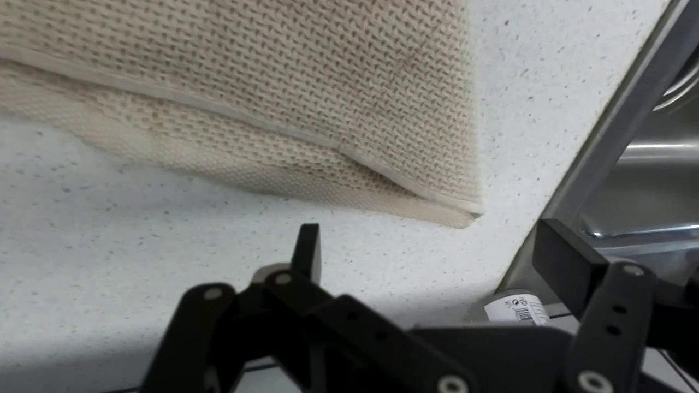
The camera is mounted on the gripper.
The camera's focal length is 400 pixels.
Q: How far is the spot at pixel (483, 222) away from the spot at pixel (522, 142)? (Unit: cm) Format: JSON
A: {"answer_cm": 7.6}
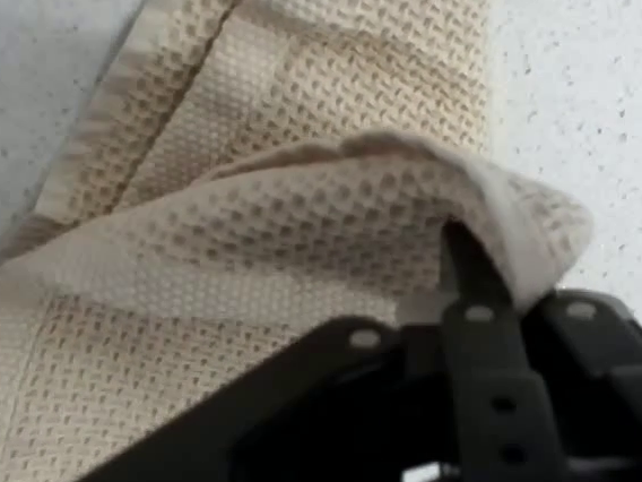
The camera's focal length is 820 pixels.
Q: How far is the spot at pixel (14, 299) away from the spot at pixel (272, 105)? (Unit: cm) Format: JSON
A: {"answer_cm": 9.2}
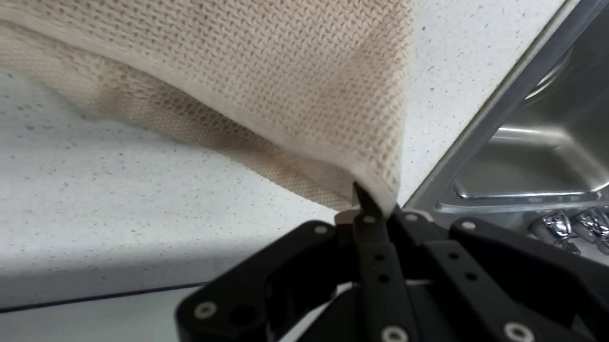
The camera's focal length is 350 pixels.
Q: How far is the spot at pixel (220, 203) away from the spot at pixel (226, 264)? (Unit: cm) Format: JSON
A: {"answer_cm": 10.6}
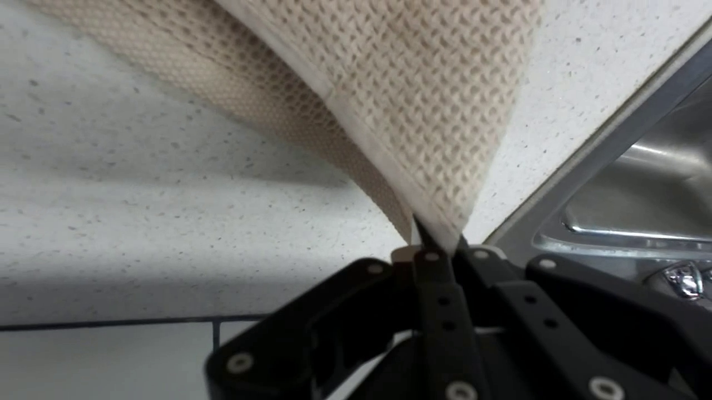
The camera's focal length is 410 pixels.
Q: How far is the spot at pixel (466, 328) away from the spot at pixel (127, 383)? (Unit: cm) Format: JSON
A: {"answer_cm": 26.9}
